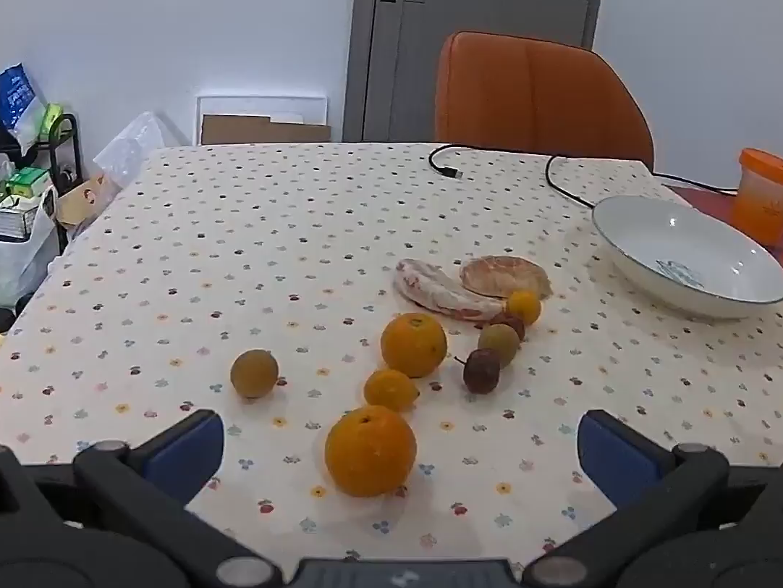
> If y increases upward from the bottom of the image, is the y of the large orange at (370, 448) minus the y of the small orange fruit at (415, 344) positive or negative?
negative
> Trimming the image from the top edge downward, which of the large orange at (370, 448) or the small orange fruit at (415, 344) stays visible longer?
the large orange
